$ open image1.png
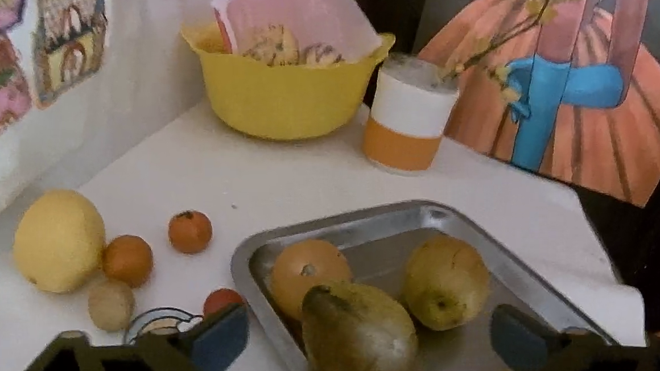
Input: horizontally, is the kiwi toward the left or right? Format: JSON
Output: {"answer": "left"}
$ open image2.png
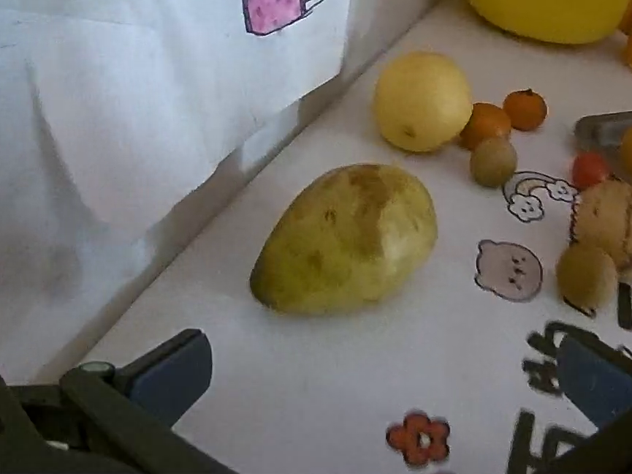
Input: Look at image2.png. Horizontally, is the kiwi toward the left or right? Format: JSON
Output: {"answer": "right"}
